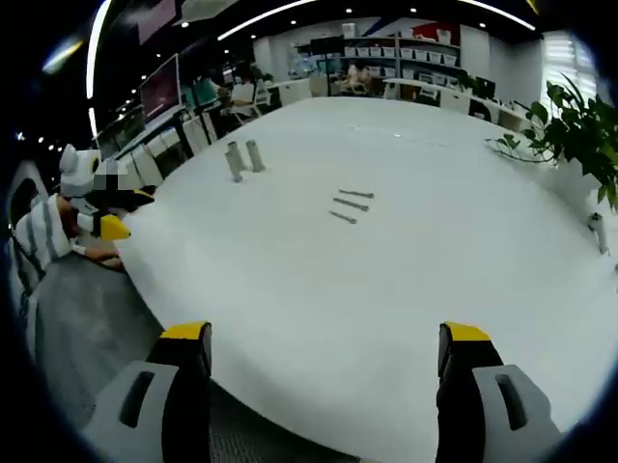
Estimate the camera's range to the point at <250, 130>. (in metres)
Approx. 0.632 metres
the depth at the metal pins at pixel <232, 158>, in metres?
Approx. 0.340 metres
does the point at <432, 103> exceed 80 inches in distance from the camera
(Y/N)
Y
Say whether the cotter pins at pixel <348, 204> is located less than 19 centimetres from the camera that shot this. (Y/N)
N
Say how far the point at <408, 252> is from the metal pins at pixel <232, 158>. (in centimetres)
Approx. 33.4 centimetres
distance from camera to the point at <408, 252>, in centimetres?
Approx. 20.6 centimetres
